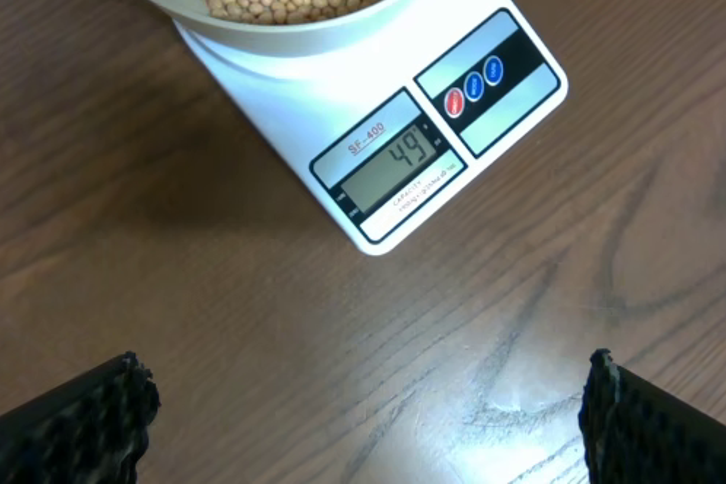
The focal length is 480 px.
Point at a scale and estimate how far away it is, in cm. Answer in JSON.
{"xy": [389, 114], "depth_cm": 25.1}
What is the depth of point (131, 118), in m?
0.262
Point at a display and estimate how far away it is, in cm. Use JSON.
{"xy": [403, 156], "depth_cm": 25.2}
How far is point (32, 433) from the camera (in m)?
0.067
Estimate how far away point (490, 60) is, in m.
0.260
